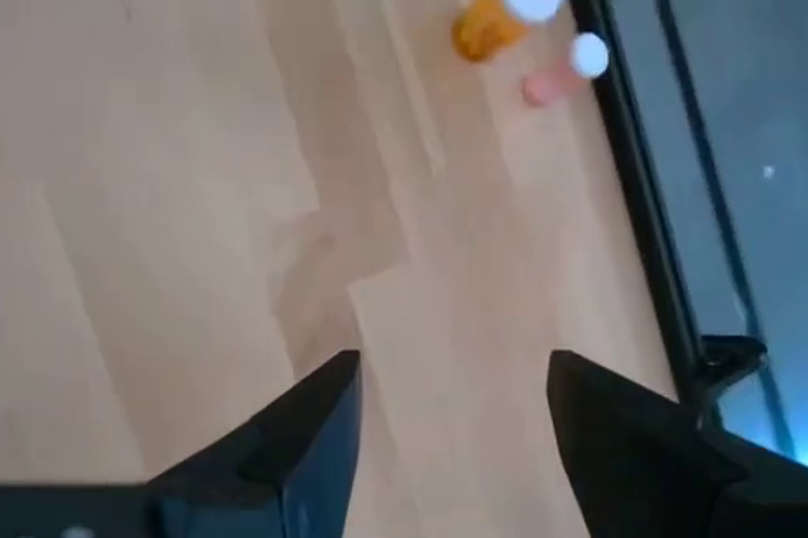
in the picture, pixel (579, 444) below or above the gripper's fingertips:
Below.
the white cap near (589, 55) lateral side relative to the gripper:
Right.
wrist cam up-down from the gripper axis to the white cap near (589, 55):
Up: 81 millimeters.
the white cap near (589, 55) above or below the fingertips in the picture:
Above.
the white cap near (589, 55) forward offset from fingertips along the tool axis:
276 millimeters.
